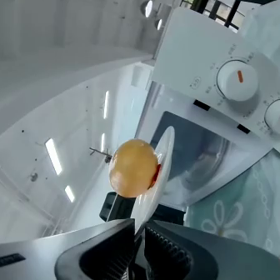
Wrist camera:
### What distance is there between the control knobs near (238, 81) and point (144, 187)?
0.5 ft

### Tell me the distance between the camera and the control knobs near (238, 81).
0.3 ft

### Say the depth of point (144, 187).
0.4 ft

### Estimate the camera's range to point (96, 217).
14.0 ft

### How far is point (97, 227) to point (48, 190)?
15.8 ft

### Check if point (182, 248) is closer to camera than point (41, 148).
yes

